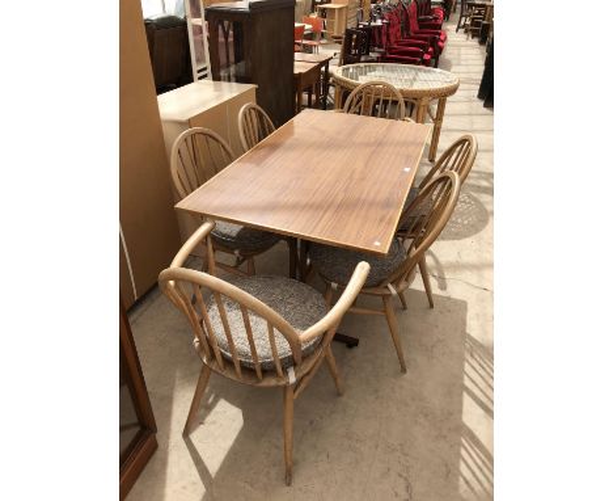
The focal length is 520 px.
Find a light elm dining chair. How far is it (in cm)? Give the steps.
Position in the image: (256, 329)
Opposite edges: (167, 269), (342, 390)
Apparent span = √((342 - 167)² + (390 - 269)²) = 213 px
Real span ≈ 67.2 cm
Depth = focal length × real span / apparent span = 520 × 67.2 / 213 = 164.1 cm
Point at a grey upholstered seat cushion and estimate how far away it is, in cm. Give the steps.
Position in the image: (279, 300)
Opposite edges: (216, 337), (322, 298)
Apparent span = √((322 - 216)² + (337 - 298)²) = 113 px
Real span ≈ 40.2 cm
Depth = focal length × real span / apparent span = 520 × 40.2 / 113 = 185.0 cm
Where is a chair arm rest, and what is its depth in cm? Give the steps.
Position in the image: (339, 304)
Opposite edges: (303, 342), (370, 265)
Apparent span = √((370 - 303)² + (342 - 265)²) = 102 px
Real span ≈ 28.7 cm
Depth = focal length × real span / apparent span = 520 × 28.7 / 102 = 146.3 cm
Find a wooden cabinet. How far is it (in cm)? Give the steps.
Position in the image: (203, 114)
Opposite edges: (182, 240), (215, 81)
Apparent span = √((215 - 182)² + (240 - 81)²) = 162 px
Real span ≈ 85.1 cm
Depth = focal length × real span / apparent span = 520 × 85.1 / 162 = 273.2 cm
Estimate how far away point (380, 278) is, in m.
2.057
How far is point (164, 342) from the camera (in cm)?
234.3
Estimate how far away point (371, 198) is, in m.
1.970
